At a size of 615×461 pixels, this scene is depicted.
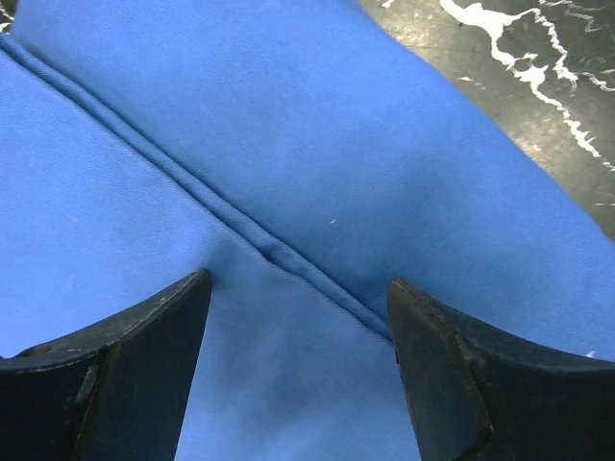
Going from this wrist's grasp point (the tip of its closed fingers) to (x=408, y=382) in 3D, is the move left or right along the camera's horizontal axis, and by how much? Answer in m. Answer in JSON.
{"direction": "right", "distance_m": 0.036}

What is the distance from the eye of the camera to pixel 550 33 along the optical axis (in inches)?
6.40

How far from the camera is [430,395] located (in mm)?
97

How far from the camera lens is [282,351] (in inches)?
6.09

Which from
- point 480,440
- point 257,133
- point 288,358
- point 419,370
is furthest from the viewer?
point 288,358

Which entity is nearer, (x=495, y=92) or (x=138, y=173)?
(x=138, y=173)

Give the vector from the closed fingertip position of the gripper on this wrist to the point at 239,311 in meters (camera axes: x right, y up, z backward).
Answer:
(-0.022, -0.012, 0.000)

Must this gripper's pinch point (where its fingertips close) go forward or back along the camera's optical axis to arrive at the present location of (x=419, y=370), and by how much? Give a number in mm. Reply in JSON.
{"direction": "back", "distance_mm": 43}

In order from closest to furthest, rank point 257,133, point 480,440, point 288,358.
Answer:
point 480,440
point 257,133
point 288,358

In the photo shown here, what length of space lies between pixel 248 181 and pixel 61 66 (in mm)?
82

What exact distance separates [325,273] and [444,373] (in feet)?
0.22

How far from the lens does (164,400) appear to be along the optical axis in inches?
4.03

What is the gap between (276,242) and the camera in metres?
0.14

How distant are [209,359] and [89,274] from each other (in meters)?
0.06

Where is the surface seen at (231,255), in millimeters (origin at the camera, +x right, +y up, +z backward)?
(-25, -8, -138)

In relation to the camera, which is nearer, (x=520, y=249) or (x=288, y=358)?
(x=520, y=249)

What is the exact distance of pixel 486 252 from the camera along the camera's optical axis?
13.4 centimetres

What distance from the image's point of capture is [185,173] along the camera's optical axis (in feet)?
0.45

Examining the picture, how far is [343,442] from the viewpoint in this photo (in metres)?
0.16

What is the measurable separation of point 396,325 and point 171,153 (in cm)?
10.3

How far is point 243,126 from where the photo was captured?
0.13m

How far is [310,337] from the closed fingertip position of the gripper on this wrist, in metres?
0.02

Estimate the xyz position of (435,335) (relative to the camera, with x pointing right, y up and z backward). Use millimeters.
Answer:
(34, -26, -94)

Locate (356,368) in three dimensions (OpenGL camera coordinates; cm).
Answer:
(2.3, -5.5, -15.2)

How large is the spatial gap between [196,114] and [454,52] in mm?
122

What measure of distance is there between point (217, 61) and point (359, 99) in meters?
0.05

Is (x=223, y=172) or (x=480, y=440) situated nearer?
(x=480, y=440)
